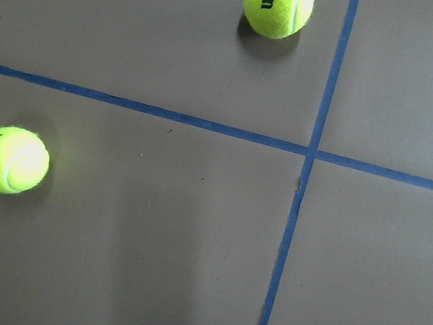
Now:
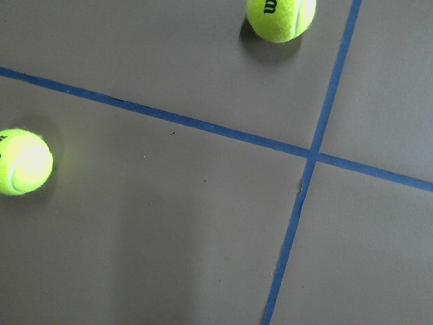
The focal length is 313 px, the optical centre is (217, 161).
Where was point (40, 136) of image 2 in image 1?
[36, 134]
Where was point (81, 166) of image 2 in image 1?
[78, 165]
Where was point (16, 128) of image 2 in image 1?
[12, 126]
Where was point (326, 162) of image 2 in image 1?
[324, 159]
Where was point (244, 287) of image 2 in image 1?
[242, 285]
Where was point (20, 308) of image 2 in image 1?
[17, 307]
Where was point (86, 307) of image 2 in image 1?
[83, 306]
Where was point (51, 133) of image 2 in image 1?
[47, 131]
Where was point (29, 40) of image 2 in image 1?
[25, 37]
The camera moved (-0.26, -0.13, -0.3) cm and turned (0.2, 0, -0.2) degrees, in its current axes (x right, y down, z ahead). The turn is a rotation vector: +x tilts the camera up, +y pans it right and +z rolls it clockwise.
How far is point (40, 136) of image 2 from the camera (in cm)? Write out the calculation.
Match in image 1: (36, 134)
Lens distortion: small
Without the rotation = (36, 134) rotated by (-0.2, 0, 0.2) degrees = (36, 134)
Shift in x = 36 - 40 = -4 px, too small to triangulate
Depth: about 35.9 cm
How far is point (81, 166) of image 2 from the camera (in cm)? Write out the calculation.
Match in image 1: (78, 165)
Lens distortion: small
Without the rotation = (78, 165) rotated by (-0.2, 0, 0.2) degrees = (78, 166)
Shift in x = 78 - 81 = -3 px, too small to triangulate
Depth: about 35.8 cm
